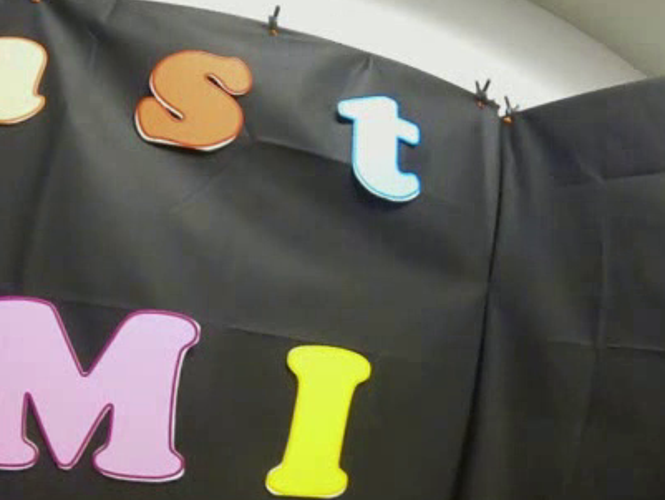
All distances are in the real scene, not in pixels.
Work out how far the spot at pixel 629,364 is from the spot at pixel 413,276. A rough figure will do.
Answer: From the spot at pixel 629,364 to the spot at pixel 413,276 it is 473 millimetres.
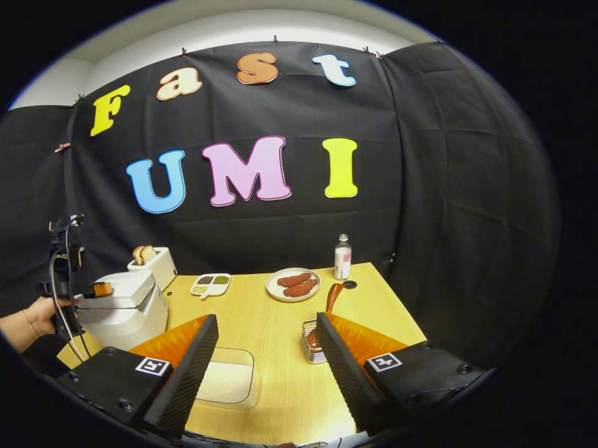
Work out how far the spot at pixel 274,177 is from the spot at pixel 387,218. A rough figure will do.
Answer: From the spot at pixel 274,177 to the spot at pixel 387,218 it is 611 millimetres.
